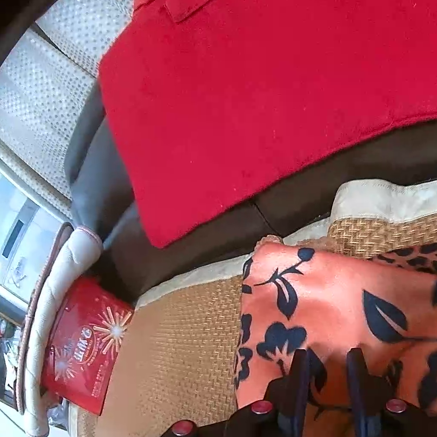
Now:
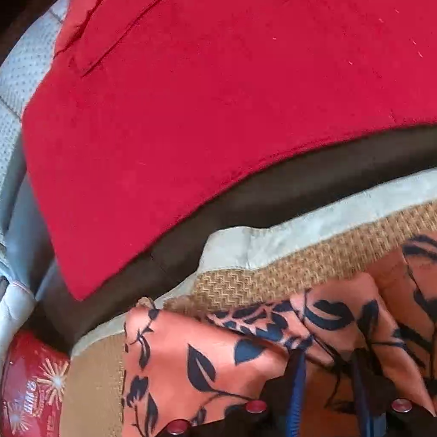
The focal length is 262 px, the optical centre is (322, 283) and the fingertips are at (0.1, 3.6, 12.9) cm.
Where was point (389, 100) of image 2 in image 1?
out of view
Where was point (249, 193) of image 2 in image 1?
[383, 150]
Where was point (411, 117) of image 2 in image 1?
out of view
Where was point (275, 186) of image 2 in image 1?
[411, 148]
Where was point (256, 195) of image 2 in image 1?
[391, 154]
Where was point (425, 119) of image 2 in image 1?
out of view
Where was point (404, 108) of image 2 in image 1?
out of view
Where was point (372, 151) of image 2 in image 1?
out of view
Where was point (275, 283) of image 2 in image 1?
[428, 236]
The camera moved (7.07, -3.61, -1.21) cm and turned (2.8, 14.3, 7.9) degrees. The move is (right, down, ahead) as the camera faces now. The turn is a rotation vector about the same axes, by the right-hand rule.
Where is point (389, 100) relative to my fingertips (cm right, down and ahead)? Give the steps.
Match in image 1: out of view, so can't triangulate
Depth by eye ≈ 21.8 cm
Right of the camera ≈ 7.0 cm
Down from the camera ≈ -19.2 cm
From the fingertips = (right, down, depth) - fingertips = (7.0, -19.2, 21.8) - (0.1, 3.6, 12.9) = (6.9, -22.8, 8.9) cm
If I closed now, would that point be between the fingertips? no
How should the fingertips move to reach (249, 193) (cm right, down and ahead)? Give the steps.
Match in image 1: (383, 150)
Lens distortion: too large to triangulate
Depth by eye ≈ 28.6 cm
Right of the camera ≈ -8.6 cm
Down from the camera ≈ -10.7 cm
From the fingertips = (right, down, depth) - fingertips = (-8.6, -10.7, 28.6) - (0.1, 3.6, 12.9) = (-8.7, -14.3, 15.7) cm
If I closed now, would that point be between the fingertips? no
